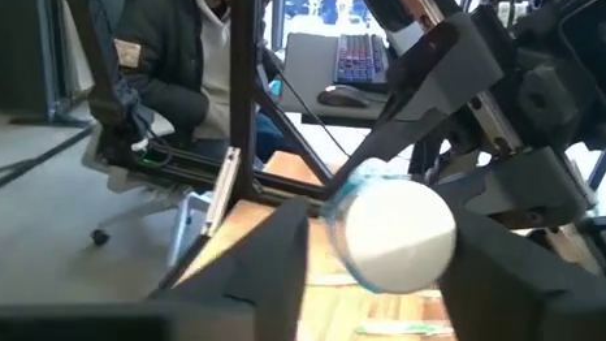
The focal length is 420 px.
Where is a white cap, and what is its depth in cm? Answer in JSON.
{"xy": [397, 234], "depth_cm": 7.9}
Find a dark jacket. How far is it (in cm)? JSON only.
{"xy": [176, 48], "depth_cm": 129.7}
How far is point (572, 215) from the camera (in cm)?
15.5
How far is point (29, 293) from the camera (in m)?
1.465
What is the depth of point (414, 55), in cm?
17.1
